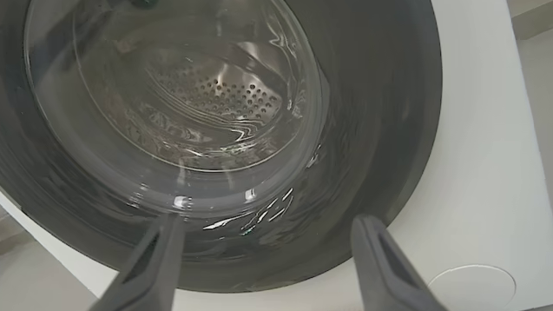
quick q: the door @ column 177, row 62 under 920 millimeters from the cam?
yes
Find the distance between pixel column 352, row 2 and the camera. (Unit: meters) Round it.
0.31 meters
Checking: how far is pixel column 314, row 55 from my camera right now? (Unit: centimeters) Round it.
37 centimeters
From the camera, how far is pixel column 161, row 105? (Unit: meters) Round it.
0.46 meters
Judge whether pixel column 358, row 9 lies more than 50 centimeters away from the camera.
no
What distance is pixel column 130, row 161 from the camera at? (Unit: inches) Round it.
19 inches
